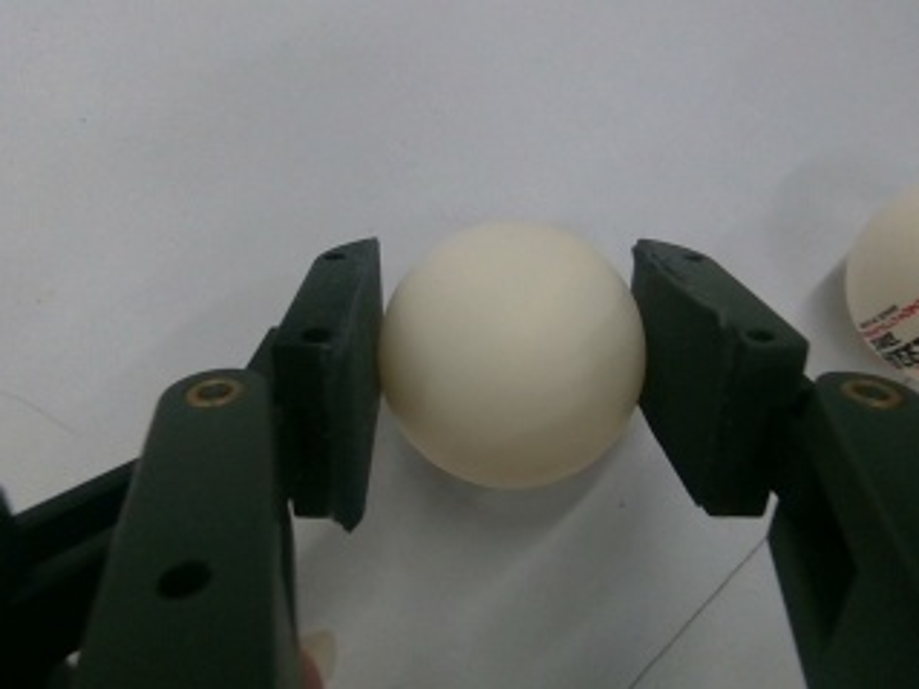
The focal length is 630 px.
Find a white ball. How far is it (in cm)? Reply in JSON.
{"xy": [511, 350], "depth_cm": 8.2}
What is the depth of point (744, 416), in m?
0.08
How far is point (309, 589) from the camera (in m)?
0.10
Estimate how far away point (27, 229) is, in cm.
11.6
